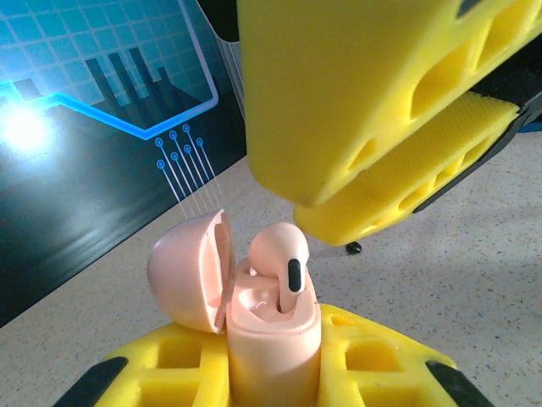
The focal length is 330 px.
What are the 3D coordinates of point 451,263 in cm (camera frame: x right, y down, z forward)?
(16.9, 5.6, 30.6)

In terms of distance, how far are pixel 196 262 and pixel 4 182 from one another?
0.540 meters

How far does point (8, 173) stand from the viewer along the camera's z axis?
46.4cm

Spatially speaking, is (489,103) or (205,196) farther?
(205,196)

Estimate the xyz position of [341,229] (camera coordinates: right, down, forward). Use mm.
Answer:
(18, 7, 84)

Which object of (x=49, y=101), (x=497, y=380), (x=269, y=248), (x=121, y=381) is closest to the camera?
(x=121, y=381)

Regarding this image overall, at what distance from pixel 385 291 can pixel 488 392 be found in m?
0.109

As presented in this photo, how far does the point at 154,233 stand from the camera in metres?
0.579

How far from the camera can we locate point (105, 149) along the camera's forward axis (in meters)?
0.567

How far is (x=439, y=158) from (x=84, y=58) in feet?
2.025

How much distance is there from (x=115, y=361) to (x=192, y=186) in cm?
66.9

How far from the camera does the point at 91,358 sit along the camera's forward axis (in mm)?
344

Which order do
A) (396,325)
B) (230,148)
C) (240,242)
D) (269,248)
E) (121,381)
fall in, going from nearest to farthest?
(121,381) → (269,248) → (396,325) → (240,242) → (230,148)

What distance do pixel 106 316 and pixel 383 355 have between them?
1.375 ft

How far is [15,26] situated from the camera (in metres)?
0.467

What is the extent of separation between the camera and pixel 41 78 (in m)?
0.493

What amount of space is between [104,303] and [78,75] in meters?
0.366

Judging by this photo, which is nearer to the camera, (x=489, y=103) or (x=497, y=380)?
(x=489, y=103)

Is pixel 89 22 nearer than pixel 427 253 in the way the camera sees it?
No

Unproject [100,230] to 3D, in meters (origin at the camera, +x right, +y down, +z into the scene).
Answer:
(-0.293, 0.047, 0.563)

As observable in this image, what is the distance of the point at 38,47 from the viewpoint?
48.8cm

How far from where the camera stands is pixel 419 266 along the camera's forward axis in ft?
1.033

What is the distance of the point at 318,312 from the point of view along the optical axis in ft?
0.226
